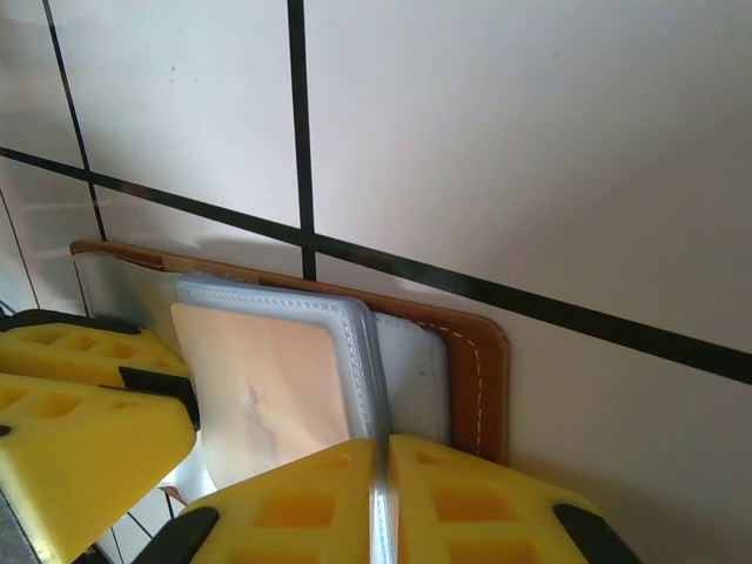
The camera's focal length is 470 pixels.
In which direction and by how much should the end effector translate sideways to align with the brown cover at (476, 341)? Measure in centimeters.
right: 1.5 cm

